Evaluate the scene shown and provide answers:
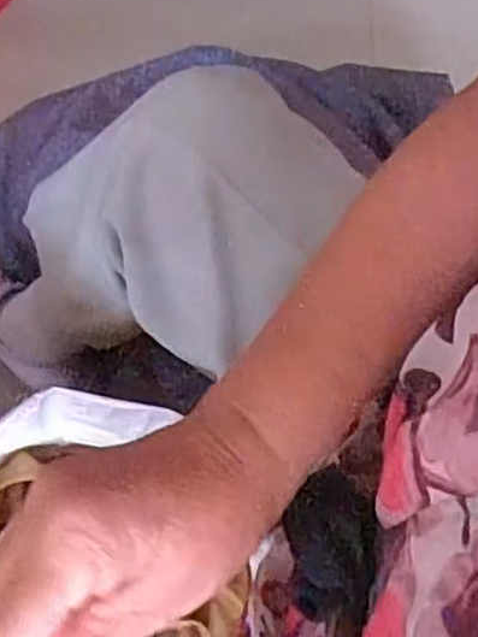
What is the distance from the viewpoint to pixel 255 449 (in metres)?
0.29

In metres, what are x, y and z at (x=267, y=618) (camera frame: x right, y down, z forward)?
(0.013, 0.140, 0.377)

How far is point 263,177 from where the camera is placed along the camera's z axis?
449 mm

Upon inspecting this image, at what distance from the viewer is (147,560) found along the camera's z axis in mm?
256

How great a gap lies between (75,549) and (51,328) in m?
0.46

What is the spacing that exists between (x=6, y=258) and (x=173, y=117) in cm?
38.4

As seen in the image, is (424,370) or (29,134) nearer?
(424,370)

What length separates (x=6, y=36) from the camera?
1036 millimetres

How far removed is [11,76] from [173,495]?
948mm

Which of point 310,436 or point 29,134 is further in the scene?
point 29,134

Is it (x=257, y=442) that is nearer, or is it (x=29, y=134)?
(x=257, y=442)

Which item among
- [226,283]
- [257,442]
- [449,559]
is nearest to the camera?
[449,559]

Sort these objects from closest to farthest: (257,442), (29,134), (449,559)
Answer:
1. (449,559)
2. (257,442)
3. (29,134)

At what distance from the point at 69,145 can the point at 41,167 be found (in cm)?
4.4

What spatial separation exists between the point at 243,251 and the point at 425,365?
0.582ft

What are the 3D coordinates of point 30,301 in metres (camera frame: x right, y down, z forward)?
(-0.190, -0.015, 0.698)

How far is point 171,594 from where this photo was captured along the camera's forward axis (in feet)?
0.86

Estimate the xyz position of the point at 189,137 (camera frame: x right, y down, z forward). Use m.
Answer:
(-0.028, -0.103, 0.440)

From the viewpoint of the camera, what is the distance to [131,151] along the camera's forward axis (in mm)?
454

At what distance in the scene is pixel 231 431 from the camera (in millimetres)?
292

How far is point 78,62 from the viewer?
1.12 meters

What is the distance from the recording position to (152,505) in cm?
26.0

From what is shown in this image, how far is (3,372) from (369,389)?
1.741ft
